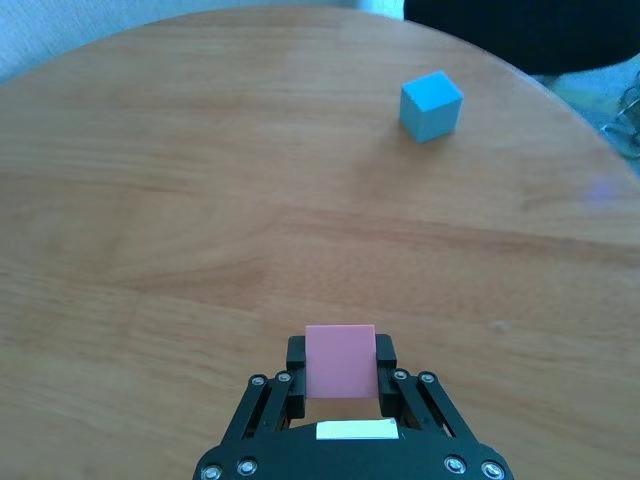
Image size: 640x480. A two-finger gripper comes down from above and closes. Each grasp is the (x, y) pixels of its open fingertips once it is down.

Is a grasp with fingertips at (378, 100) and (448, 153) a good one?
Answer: Yes

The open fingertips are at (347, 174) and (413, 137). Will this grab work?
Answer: No

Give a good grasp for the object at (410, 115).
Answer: [[387, 90], [470, 147]]

